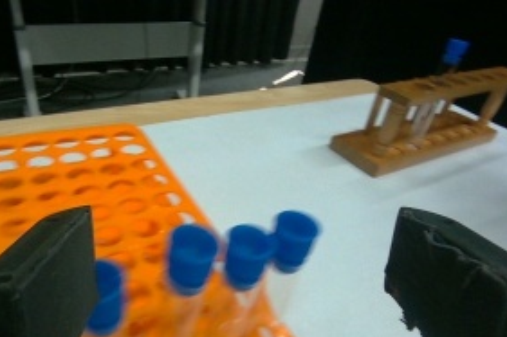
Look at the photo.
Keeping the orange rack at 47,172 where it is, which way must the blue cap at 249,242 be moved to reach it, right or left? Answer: Left
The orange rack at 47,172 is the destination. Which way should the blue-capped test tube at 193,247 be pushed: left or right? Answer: Left
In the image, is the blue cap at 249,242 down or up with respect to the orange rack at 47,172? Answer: Down
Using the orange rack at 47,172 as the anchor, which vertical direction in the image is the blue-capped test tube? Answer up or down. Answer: Down
